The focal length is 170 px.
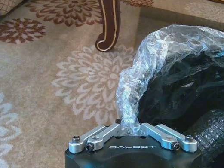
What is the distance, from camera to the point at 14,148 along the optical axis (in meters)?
0.47

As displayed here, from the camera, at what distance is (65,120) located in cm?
54.3

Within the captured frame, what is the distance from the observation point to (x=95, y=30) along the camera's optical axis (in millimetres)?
919

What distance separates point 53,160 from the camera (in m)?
0.46

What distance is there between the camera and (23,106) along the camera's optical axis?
56.2 cm

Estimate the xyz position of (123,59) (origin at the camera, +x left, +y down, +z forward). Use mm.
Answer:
(-55, -114, 784)

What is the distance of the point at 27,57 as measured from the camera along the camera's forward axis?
71.5 centimetres

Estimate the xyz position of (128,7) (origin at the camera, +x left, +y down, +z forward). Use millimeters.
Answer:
(-115, -529, 1169)

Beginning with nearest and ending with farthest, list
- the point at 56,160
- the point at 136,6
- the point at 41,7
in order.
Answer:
the point at 56,160
the point at 41,7
the point at 136,6

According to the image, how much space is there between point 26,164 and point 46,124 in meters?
0.12

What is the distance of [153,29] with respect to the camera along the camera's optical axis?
39.45 inches

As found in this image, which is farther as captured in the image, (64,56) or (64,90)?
(64,56)

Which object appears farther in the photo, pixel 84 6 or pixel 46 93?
pixel 84 6

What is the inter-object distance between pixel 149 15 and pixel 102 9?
57.6cm

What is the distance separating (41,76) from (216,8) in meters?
1.50

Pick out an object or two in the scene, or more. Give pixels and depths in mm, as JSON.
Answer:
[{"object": "curved table leg", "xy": [109, 16], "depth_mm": 672}]

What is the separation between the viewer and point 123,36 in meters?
0.91

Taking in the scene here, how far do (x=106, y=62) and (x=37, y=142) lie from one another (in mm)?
415
